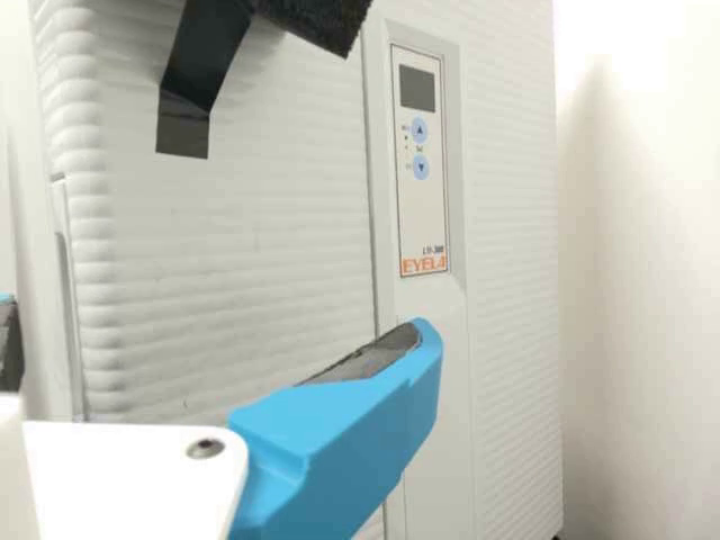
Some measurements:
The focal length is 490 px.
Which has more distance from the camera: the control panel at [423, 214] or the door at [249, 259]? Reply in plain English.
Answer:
Measured from the camera, the farther of the door at [249, 259] and the control panel at [423, 214] is the control panel.
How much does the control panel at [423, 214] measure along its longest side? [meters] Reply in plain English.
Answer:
Judging from the image, the control panel at [423, 214] is about 0.104 meters long.
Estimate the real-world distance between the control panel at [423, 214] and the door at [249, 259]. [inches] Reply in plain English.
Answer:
The door at [249, 259] lies at a distance from the control panel at [423, 214] of about 3.7 inches.
